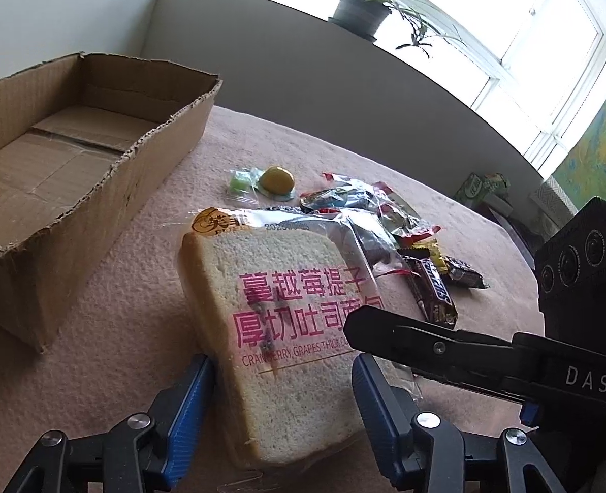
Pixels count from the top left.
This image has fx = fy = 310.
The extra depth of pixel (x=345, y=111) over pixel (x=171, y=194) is 62.1 cm.
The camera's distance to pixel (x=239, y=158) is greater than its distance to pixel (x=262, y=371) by 18.2 cm.
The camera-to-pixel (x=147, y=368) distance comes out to 11.3 cm.
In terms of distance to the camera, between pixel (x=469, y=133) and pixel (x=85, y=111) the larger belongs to pixel (x=469, y=133).
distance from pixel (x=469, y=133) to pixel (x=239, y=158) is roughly 93.0 cm
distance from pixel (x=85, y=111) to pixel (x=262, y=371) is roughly 30.8 cm
